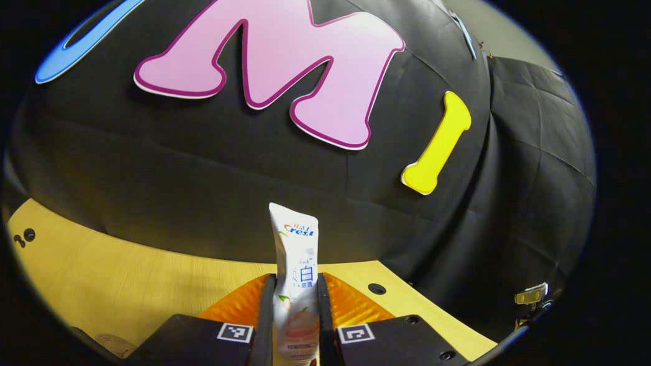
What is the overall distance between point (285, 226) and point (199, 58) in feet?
0.788

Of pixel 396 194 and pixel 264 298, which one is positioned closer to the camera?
pixel 264 298

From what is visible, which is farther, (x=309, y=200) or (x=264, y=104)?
(x=309, y=200)

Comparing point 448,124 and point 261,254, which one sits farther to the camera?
point 448,124

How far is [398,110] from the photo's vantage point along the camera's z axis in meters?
0.329

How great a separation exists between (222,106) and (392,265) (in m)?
0.675

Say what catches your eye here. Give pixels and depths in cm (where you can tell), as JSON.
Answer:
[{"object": "toothpaste", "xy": [295, 283], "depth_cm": 11.2}, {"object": "bench", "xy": [107, 276]}]

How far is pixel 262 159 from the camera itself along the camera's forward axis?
263 mm

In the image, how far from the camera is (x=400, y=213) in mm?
456

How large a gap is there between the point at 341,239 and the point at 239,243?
0.213 metres

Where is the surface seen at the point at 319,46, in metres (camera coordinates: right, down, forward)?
(0.000, -0.220, 0.221)

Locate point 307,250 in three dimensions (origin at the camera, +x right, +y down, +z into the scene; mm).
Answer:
(-11, 52, 129)

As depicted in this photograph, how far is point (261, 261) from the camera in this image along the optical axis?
370 mm

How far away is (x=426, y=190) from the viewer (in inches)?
18.20

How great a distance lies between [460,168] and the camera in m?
0.512

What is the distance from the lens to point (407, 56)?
0.949ft

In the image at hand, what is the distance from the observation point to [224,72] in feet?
0.606

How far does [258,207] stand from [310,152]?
12.6 centimetres
